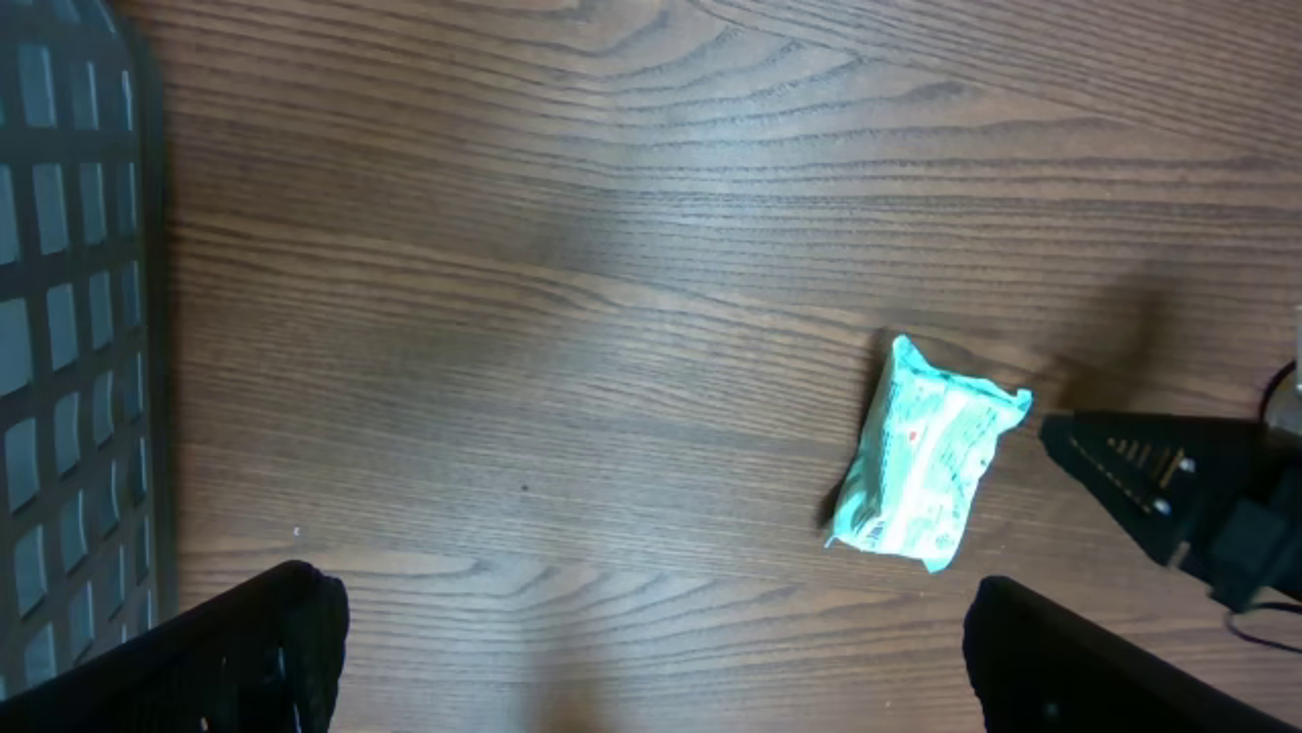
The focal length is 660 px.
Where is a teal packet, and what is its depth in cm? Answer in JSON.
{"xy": [942, 414], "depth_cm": 34.2}
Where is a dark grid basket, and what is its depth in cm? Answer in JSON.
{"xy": [88, 558], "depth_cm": 23.4}
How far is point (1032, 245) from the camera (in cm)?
34.4
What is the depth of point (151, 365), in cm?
27.6
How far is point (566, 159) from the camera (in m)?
0.302
